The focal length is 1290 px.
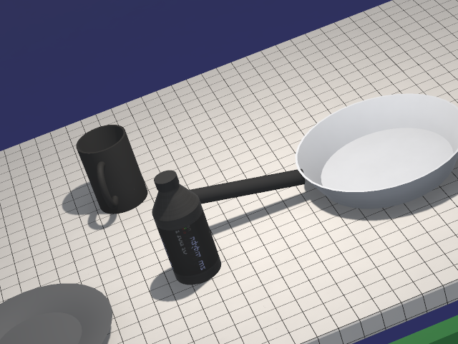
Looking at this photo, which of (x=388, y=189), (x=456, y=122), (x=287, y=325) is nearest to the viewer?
(x=287, y=325)

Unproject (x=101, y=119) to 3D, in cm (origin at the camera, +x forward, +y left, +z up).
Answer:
(213.7, 21.2, 8.7)

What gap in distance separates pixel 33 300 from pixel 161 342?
0.22 metres

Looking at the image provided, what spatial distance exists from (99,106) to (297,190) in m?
2.16

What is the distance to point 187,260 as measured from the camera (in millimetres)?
1657

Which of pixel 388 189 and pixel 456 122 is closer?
pixel 388 189

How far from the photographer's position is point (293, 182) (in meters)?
1.75

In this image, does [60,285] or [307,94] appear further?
[307,94]

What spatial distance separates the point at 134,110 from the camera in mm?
2130

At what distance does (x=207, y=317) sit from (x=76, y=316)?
187mm

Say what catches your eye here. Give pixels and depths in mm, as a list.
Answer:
- mug (111, 169): 1836 mm

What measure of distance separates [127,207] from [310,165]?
0.910ft

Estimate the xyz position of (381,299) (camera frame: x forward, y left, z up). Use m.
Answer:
(1.548, -0.184, -0.154)

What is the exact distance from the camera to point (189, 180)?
1.90 meters

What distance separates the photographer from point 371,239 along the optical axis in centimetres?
165.4

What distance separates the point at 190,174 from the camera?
1912mm

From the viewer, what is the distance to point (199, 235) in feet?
5.40

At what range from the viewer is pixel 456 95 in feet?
6.21
